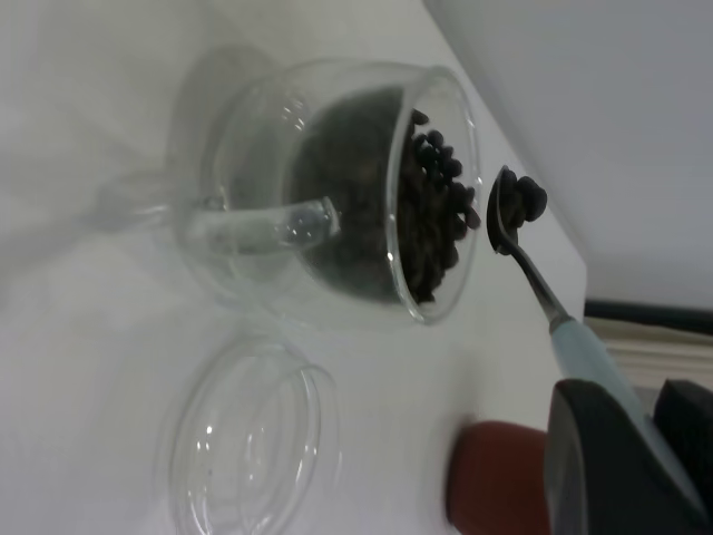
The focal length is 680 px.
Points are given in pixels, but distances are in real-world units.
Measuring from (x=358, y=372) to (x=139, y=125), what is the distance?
193 mm

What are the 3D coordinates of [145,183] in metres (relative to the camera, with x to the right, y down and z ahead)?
(-0.071, -0.030, 0.222)

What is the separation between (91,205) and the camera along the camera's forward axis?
204 millimetres

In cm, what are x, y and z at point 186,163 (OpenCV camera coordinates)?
(-6.2, -3.9, 23.9)

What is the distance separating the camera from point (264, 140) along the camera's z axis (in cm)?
27.5

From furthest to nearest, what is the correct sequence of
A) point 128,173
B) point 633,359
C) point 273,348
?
point 633,359 > point 273,348 > point 128,173

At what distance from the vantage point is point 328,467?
1.136ft

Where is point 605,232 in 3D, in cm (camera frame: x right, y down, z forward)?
(29.6, -5.3, 84.2)

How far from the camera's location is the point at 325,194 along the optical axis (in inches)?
8.54

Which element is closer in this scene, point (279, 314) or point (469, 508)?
point (279, 314)

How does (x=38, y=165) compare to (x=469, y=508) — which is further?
(x=469, y=508)

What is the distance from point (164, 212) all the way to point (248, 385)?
86 mm

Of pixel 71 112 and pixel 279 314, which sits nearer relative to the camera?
pixel 71 112

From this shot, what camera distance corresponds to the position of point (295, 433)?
0.316 meters

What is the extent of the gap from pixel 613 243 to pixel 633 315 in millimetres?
319

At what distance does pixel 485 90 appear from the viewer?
0.521 meters

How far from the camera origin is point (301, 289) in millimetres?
312

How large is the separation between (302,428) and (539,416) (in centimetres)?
53.8

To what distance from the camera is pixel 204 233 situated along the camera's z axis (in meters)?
0.249

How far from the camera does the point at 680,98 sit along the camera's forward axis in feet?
1.728

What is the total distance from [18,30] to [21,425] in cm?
10.6

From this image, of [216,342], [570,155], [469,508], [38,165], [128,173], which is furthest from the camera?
[570,155]

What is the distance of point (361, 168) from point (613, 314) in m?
1.045
